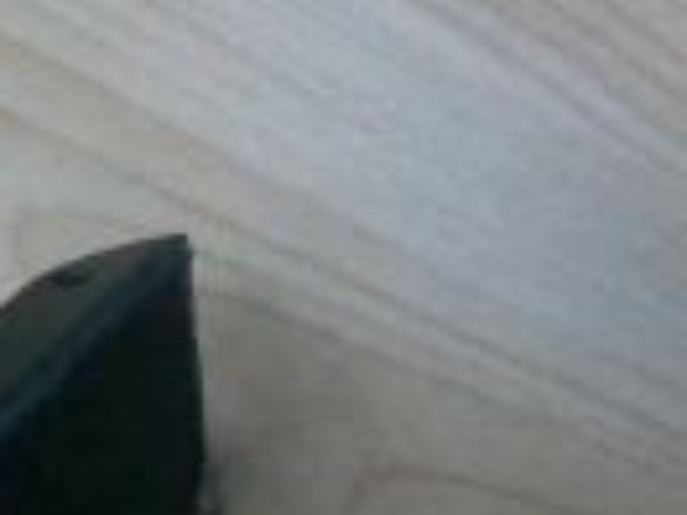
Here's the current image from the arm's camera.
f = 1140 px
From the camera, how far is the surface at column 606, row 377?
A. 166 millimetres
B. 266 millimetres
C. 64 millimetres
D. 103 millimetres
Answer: D.
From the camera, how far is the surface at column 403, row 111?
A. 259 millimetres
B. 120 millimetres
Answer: B.
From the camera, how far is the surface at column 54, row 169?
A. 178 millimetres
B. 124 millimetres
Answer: B.
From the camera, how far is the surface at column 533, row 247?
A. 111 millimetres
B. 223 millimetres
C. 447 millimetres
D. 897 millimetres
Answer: A.
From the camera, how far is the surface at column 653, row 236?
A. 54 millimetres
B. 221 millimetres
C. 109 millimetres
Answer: C.
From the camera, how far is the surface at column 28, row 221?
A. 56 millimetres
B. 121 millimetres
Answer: B.
